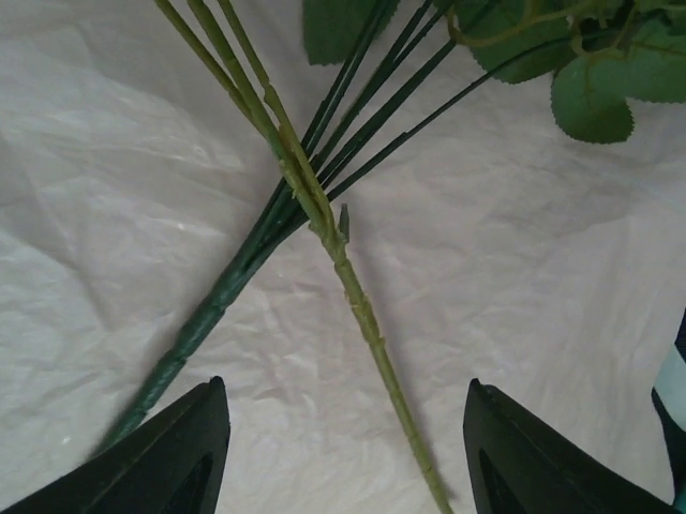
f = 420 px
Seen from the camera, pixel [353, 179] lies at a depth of 15 centimeters.
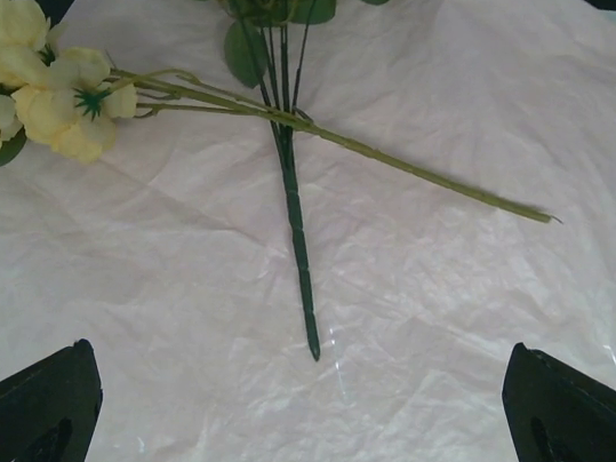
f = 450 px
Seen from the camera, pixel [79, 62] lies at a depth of 26 centimeters.
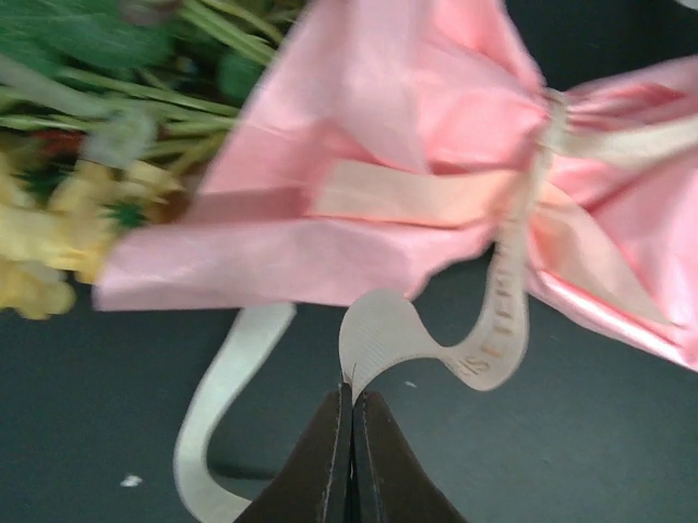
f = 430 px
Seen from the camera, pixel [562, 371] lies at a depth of 21 centimeters.
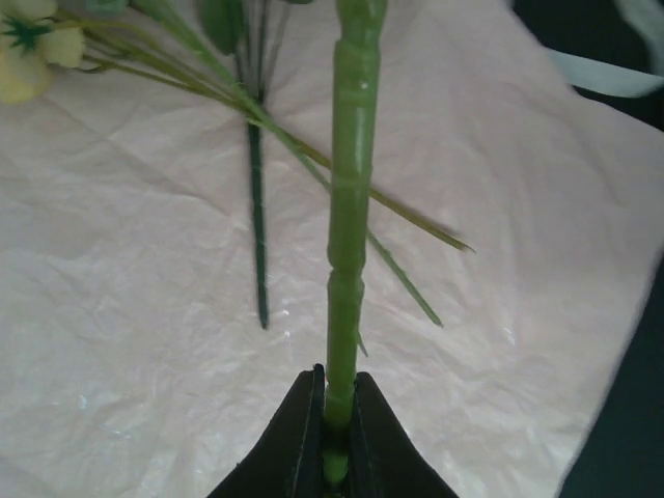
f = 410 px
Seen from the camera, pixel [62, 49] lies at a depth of 22 centimeters.
